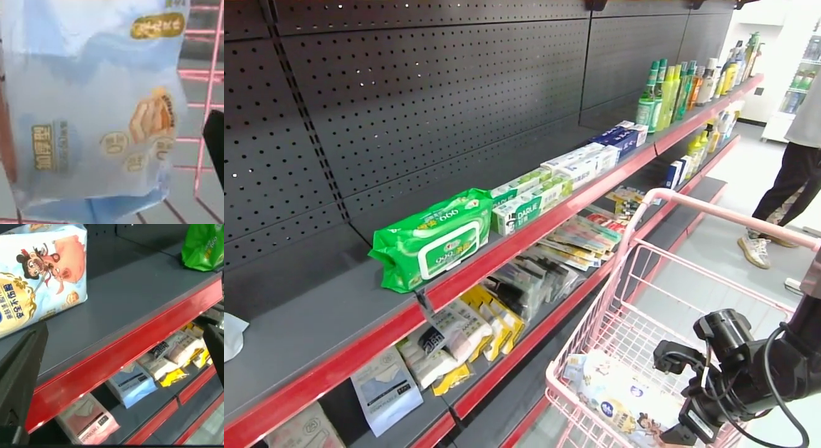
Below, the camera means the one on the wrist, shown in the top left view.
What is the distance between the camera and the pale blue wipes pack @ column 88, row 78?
13.7 centimeters
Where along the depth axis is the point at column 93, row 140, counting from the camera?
14.4 centimeters
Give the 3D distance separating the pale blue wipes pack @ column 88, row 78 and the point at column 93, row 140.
2.2 centimeters
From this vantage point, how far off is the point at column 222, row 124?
13.6 centimeters
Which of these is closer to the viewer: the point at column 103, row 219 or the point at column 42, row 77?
the point at column 42, row 77
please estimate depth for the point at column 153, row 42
13.8 centimeters
